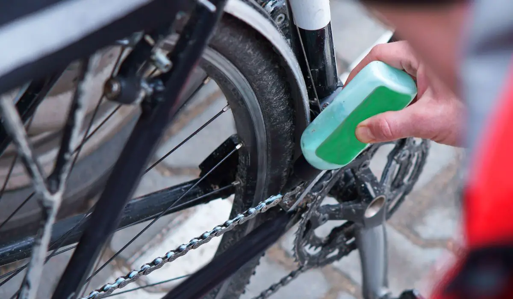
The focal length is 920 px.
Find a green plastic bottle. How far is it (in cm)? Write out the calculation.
Position in the image: (352, 111)
Endpoints: (307, 160), (402, 70)
Span in pixels = √((402 − 307)² + (160 − 70)²) = 131 px
Real span ≈ 10.2 cm
Distance = focal length × real span ÷ span in pixels = 920 × 10.2 ÷ 131 = 71.6 cm
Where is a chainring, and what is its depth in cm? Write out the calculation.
Position in the image: (355, 198)
Endpoints: (295, 255), (427, 140)
Span in pixels = √((427 − 295)² + (255 − 140)²) = 175 px
Real span ≈ 16.6 cm
Distance = focal length × real span ÷ span in pixels = 920 × 16.6 ÷ 175 = 87.3 cm
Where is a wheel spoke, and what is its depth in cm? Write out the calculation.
Position in the image: (193, 133)
Endpoints: (146, 172), (227, 104)
Span in pixels = √((227 − 146)² + (172 − 104)²) = 106 px
Real span ≈ 9.0 cm
Distance = focal length × real span ÷ span in pixels = 920 × 9.0 ÷ 106 = 78.1 cm
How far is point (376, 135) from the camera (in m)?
0.700
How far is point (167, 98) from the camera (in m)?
0.598
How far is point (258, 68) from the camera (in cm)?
71.2
